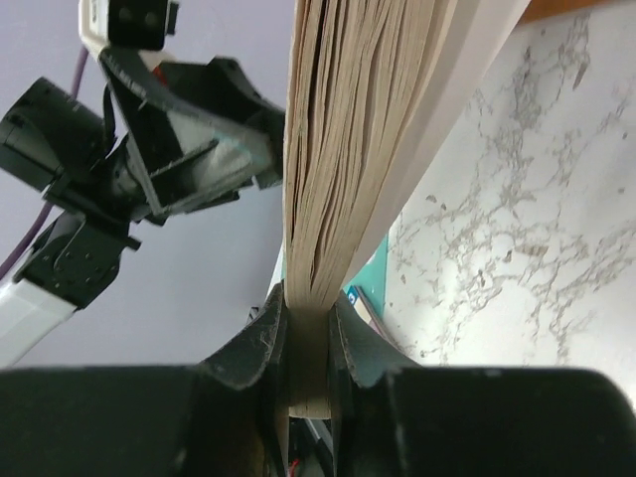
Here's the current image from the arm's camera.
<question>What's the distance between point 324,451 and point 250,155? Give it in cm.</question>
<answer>Around 44.2 centimetres, point to point.</answer>
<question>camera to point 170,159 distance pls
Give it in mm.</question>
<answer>Around 228 millimetres.</answer>
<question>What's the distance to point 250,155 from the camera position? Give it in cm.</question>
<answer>It's roughly 19.7 centimetres from the lens.</answer>
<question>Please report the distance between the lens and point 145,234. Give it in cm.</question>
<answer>69.1 centimetres or so.</answer>
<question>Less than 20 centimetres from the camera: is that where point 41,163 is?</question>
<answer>no</answer>
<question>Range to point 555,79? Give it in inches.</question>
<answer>Close to 12.1 inches.</answer>
